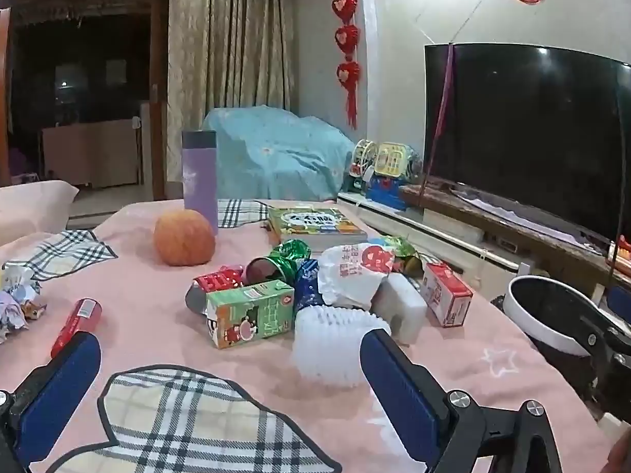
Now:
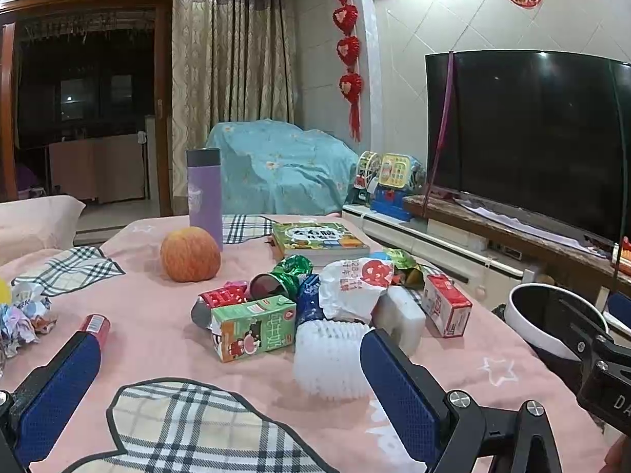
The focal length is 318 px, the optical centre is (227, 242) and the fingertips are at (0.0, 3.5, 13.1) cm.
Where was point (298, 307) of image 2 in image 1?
[296, 292]
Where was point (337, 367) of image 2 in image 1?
[337, 355]
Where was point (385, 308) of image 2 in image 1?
[385, 294]
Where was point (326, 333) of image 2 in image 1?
[325, 319]
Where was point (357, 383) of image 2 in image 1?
[358, 371]
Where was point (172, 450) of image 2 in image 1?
[166, 441]
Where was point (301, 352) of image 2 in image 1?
[300, 339]
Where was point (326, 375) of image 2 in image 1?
[326, 363]
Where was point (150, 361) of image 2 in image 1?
[142, 347]
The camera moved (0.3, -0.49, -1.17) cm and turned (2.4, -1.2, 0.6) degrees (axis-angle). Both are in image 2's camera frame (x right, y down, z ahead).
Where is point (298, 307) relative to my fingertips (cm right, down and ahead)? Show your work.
Same point in image 1: (296, 292)
Lens distortion: small
Corrected for the turn = (296, 292) rotated by (-2.4, 1.2, -0.6) degrees = (304, 305)
Shift in x = 304 - 298 = 6 px, too small to triangulate
Depth ~ 34.3 cm
Right of the camera ~ 8.0 cm
Down from the camera ~ 7.3 cm
From the fingertips = (right, down, depth) - fingertips = (8.0, 7.3, 34.3) - (0.0, 3.5, 13.1) = (8.0, 3.8, 21.2) cm
Between the fingers? no
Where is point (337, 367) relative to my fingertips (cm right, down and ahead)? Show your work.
Same point in image 1: (337, 355)
Lens distortion: too large to triangulate
Depth ~ 22.9 cm
Right of the camera ~ 8.8 cm
Down from the camera ~ 10.0 cm
From the fingertips = (right, down, depth) - fingertips = (8.8, 10.0, 22.9) - (0.0, 3.5, 13.1) = (8.8, 6.5, 9.8) cm
Between the fingers? no
